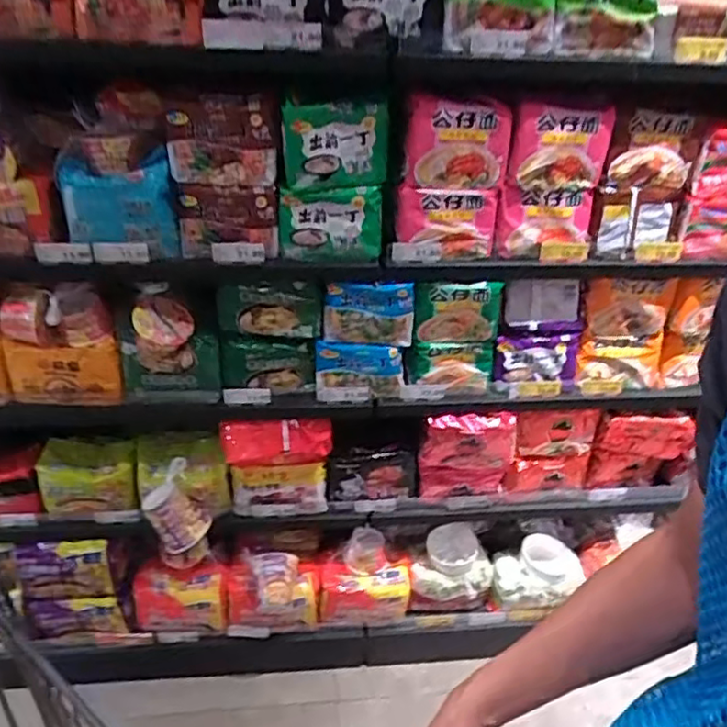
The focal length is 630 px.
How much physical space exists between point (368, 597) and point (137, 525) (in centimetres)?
54.5

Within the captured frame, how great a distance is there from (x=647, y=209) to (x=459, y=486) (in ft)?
2.221

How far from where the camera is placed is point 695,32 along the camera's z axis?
100.4 cm

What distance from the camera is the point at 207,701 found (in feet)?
4.888

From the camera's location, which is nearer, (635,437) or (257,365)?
(257,365)

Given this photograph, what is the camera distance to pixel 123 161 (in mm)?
1070

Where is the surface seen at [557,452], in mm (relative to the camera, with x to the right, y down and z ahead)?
(424, 195, 1383)

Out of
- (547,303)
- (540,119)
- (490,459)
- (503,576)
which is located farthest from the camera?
(503,576)

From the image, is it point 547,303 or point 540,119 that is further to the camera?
point 547,303

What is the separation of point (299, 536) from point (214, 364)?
0.540 m

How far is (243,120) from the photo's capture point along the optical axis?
1.012m

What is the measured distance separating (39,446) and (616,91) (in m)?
1.323

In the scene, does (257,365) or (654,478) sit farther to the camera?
(654,478)

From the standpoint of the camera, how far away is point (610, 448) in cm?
138.8

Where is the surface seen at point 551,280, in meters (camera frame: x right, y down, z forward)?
(0.355, -0.157, 1.198)

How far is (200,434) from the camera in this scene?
141.5 centimetres

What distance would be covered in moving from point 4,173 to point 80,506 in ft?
2.227

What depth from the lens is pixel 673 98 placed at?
1.109 metres

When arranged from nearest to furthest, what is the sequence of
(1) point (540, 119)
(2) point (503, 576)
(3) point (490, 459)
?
(1) point (540, 119)
(3) point (490, 459)
(2) point (503, 576)

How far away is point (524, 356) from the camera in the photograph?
4.166 ft

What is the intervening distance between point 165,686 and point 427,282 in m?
1.152

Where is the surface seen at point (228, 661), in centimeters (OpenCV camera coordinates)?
(-32.3, 71.1, 151.1)

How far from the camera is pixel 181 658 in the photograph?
58.50 inches
